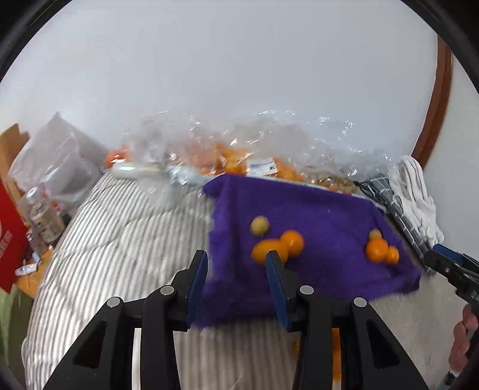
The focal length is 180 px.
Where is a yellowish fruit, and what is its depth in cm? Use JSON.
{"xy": [260, 225], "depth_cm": 23.5}
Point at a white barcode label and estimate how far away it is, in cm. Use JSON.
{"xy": [265, 167], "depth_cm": 35.5}
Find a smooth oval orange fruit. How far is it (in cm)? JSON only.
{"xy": [376, 248], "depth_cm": 22.2}
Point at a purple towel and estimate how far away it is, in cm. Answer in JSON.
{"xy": [335, 224], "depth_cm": 29.6}
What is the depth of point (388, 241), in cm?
25.9
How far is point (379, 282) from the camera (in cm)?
20.6
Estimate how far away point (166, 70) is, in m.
0.286
